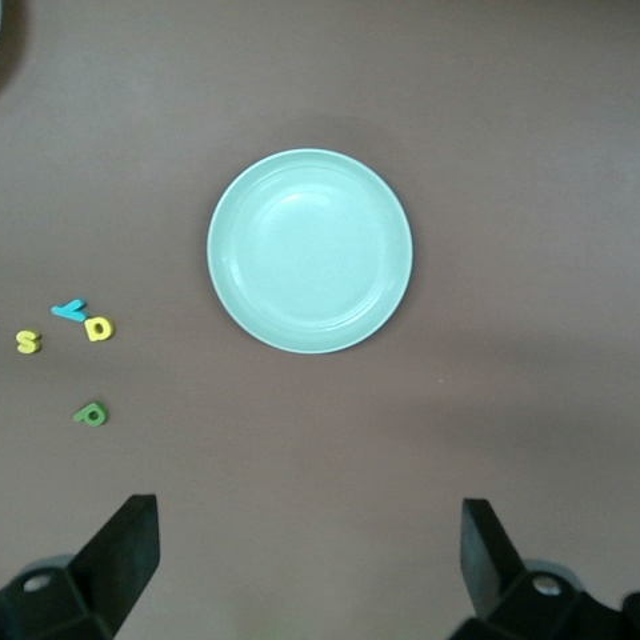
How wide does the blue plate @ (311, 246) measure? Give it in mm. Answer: 198 mm.
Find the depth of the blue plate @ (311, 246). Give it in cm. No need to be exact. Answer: 52 cm.
